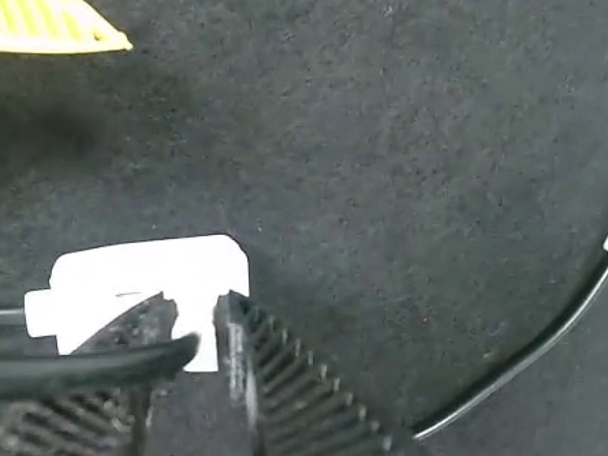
What's the camera depth reading for the white connector at (150, 280)?
14.5 cm.
What's the depth of the spot at (3, 316) in this frame?
16.3 cm.
what depth is the spot at (282, 105) at
17.0 cm.
What's nearer the camera in this picture, the spot at (171, 281) or the spot at (510, 396)?
The spot at (171, 281).
Let me know the depth of the spot at (569, 204).
19.6 cm.
Give me the range from the camera to the spot at (472, 326).
19.7 cm.
I want to know how far the spot at (485, 357) is from the camera.
20.0 cm.
